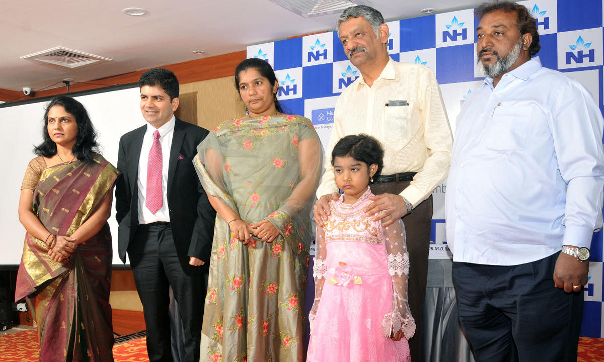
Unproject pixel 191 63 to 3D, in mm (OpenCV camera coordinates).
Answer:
(-1244, -1317, 5641)

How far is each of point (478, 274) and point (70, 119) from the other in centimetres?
240

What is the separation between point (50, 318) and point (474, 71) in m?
3.48

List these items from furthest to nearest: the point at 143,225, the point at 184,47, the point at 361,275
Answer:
the point at 184,47 → the point at 143,225 → the point at 361,275

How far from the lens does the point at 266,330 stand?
2301 millimetres

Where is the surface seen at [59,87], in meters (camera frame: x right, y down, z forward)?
(-3.12, -1.20, 6.47)

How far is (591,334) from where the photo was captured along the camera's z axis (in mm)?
3740

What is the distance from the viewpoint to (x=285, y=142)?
2502mm

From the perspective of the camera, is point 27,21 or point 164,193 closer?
point 164,193

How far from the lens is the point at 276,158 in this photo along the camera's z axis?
247 cm

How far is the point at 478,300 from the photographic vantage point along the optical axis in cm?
180

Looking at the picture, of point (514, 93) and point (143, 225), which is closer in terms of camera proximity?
point (514, 93)

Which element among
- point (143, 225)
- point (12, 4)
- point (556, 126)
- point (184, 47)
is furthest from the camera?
point (184, 47)

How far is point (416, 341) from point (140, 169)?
5.96ft

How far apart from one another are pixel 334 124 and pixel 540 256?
1.10 metres

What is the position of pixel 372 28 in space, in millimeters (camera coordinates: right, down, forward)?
(310, -674, 2221)

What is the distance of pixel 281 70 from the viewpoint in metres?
4.89

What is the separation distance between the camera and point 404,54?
4305mm

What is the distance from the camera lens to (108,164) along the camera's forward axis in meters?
3.00

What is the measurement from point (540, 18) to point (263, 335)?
3168 millimetres

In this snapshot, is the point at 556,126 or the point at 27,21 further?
the point at 27,21

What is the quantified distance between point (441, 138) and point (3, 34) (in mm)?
4194

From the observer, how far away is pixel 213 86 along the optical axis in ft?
17.9
